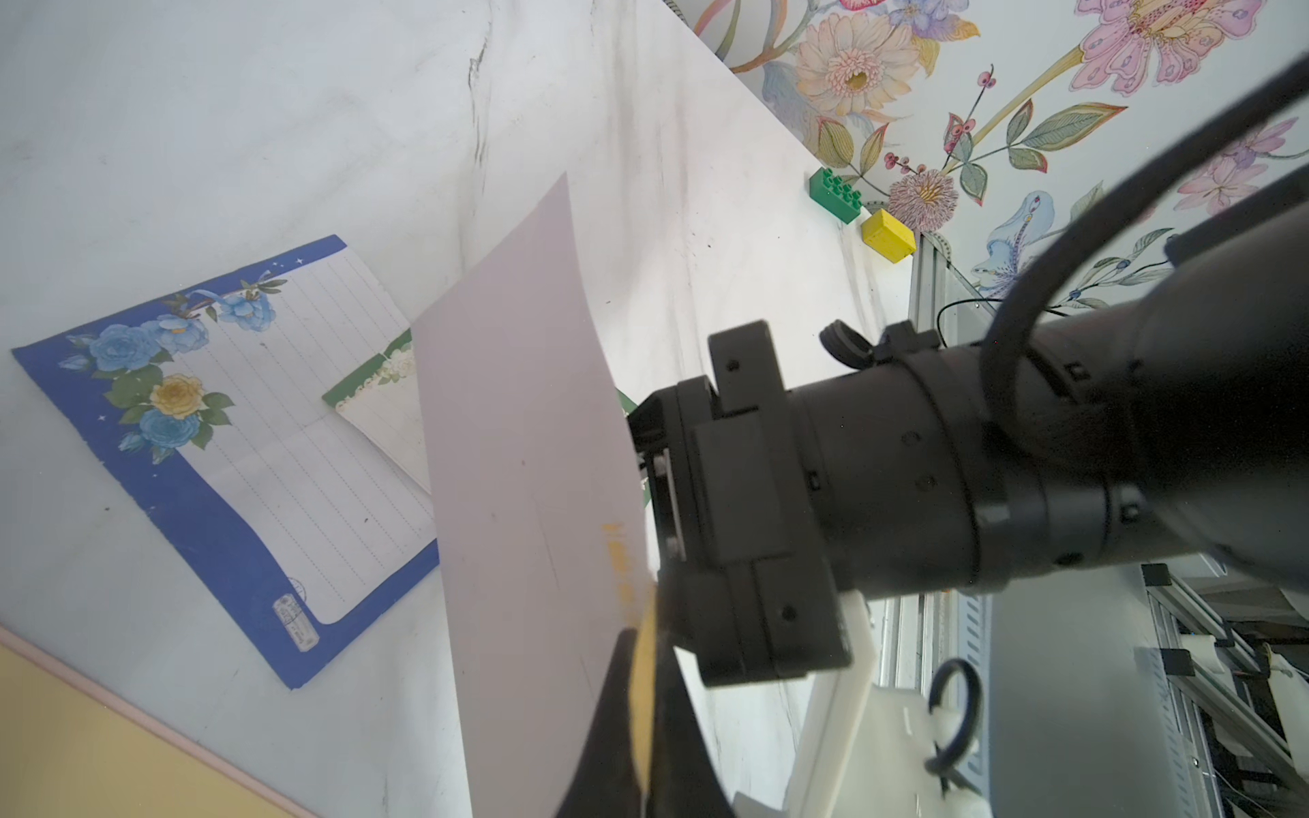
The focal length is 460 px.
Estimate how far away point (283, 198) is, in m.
0.249
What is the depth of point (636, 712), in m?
0.071
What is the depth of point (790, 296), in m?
0.451
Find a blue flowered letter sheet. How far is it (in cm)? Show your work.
Pixel: (247, 440)
Endpoints: (173, 293), (416, 585)
Size in pixels = √((416 − 173)² + (585 − 293)²) = 380 px
True size ≈ 16.8 cm
Depth = focal length × true size / size in pixels = 460 × 16.8 / 380 = 20.3 cm
